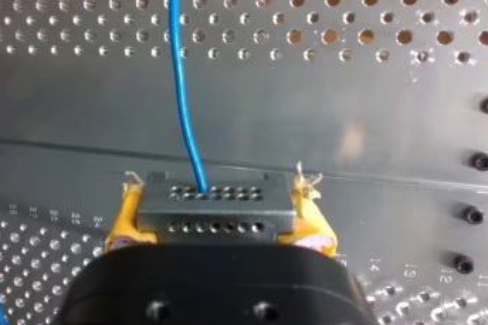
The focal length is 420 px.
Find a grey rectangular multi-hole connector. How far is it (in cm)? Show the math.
Location: (243, 213)
Edges: (139, 207), (292, 207)
Span in the image = 292 − 139 = 153 px
Real span ≈ 4.1 cm
Distance from the camera = focal length × real span / span in the image = 420 × 4.1 / 153 = 11.3 cm
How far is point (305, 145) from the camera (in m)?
0.263
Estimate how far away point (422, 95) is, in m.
0.237
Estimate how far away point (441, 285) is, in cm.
25.4
